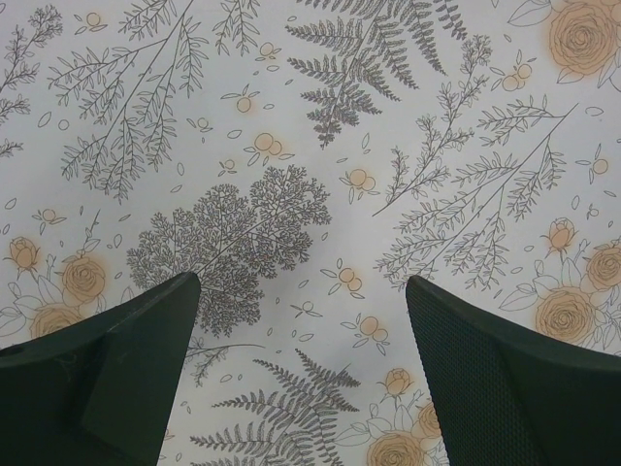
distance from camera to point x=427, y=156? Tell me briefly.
Maybe 22.9 centimetres.

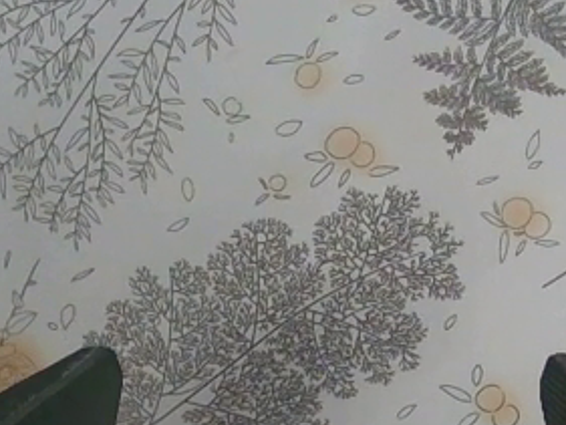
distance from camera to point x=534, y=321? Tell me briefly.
Maybe 24.9 centimetres.

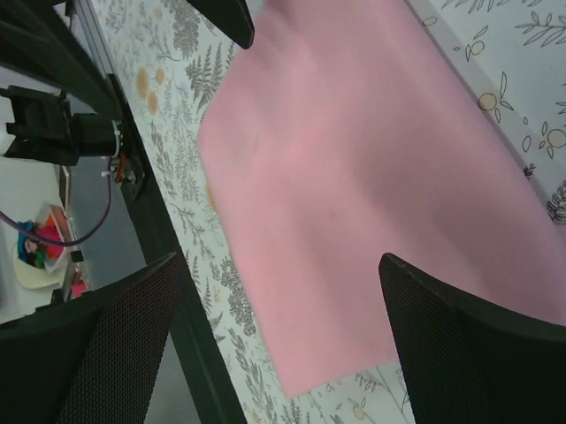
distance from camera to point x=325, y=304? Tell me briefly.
Maybe 22.9 centimetres.

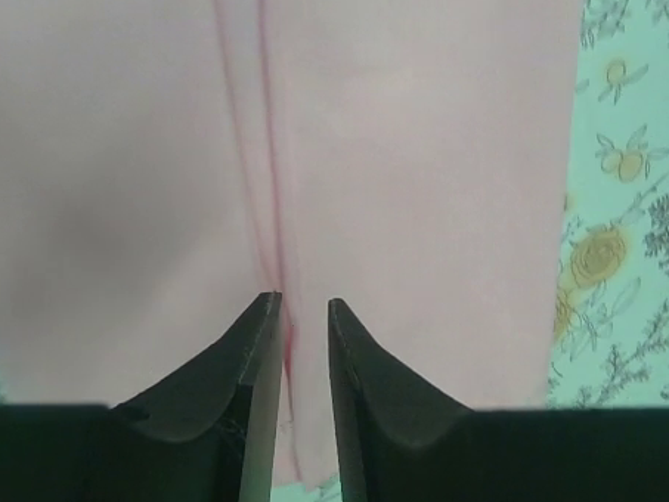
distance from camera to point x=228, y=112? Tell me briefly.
Maybe 19.9 centimetres.

